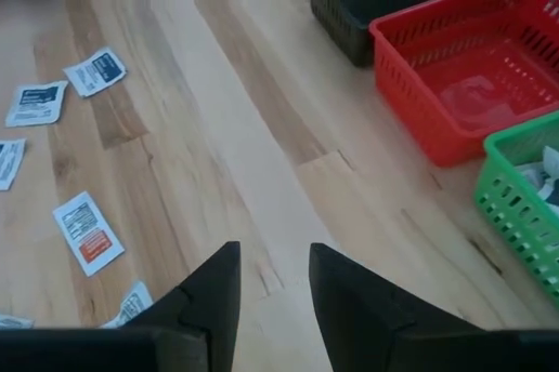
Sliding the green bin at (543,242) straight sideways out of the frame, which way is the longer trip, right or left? left
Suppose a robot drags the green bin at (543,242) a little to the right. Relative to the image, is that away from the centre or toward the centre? away from the centre
